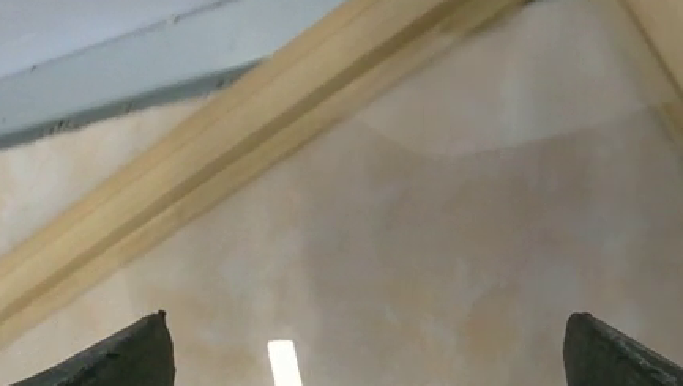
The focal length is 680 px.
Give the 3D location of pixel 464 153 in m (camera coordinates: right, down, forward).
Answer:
(0.032, -0.010, 0.174)

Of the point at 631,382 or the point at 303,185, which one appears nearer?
the point at 631,382

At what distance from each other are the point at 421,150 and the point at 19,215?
0.497ft

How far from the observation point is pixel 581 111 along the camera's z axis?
161mm

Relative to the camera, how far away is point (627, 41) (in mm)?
155

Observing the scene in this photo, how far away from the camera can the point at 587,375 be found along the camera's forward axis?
128 millimetres

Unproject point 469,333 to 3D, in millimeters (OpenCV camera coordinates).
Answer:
(33, 36, 172)

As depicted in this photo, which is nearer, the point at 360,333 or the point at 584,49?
the point at 584,49

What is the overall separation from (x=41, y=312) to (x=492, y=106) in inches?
6.64

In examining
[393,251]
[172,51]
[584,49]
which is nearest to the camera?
[584,49]

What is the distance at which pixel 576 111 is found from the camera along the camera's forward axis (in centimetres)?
16.1

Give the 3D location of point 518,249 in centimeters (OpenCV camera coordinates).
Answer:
(4.4, 1.4, 16.8)

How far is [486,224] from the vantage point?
0.562 feet

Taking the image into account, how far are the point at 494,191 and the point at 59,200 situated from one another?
15.0cm

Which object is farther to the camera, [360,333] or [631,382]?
[360,333]

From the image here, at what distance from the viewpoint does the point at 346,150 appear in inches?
7.42

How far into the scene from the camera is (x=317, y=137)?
19.3 cm

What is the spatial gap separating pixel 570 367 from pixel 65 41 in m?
0.193

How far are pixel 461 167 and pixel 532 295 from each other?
37 millimetres

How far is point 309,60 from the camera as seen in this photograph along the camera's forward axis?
7.41 inches

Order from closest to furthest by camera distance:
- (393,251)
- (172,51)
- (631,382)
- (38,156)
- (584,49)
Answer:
(631,382) → (584,49) → (393,251) → (172,51) → (38,156)

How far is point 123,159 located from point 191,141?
31 millimetres

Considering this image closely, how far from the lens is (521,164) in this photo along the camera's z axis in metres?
0.168
